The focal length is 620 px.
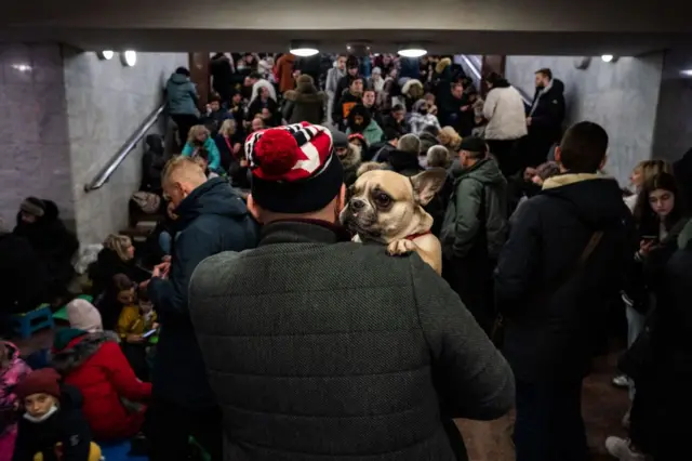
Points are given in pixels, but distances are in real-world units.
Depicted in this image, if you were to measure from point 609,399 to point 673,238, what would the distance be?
1753 millimetres

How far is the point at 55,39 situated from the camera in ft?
19.7

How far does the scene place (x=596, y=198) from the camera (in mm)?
2625

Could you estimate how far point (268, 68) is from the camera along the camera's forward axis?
443 inches

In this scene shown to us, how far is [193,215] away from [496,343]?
2868 millimetres

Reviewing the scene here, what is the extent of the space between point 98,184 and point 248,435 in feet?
19.6

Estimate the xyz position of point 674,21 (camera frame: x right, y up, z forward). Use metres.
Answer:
(2.64, 1.68, 4.98)

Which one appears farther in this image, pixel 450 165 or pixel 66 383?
pixel 450 165

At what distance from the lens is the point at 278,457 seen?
4.40ft

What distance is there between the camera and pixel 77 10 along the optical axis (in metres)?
5.03

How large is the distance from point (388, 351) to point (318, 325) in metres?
0.15

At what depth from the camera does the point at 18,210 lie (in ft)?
21.2

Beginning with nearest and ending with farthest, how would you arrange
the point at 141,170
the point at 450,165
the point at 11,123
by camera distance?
the point at 450,165 → the point at 11,123 → the point at 141,170

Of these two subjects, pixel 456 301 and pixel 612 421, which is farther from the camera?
pixel 612 421

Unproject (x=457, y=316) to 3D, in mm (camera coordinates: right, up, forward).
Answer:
(232, -178, 1283)

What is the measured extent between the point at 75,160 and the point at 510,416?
4.98 metres

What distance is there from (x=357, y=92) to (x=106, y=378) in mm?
5271

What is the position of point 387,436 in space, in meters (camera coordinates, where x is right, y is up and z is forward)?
(0.09, -0.43, 1.30)

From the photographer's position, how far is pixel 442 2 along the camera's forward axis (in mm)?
5008

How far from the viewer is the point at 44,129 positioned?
6.32 meters

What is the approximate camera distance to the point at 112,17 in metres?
5.06

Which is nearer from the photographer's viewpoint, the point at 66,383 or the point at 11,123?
the point at 66,383

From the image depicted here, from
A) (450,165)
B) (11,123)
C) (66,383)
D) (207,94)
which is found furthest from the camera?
(207,94)
